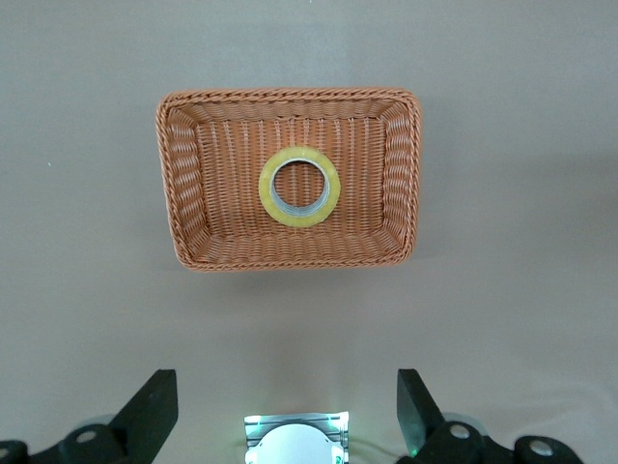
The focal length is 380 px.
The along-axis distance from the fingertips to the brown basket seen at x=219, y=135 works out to 15.2 in.
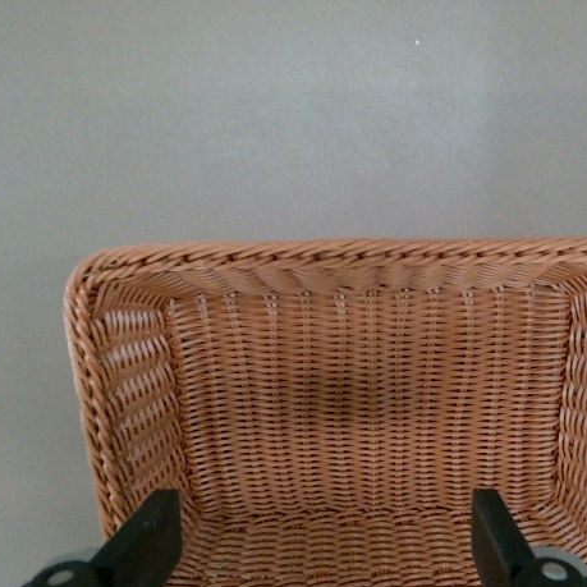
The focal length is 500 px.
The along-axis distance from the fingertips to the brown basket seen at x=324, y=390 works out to 7.2 in.
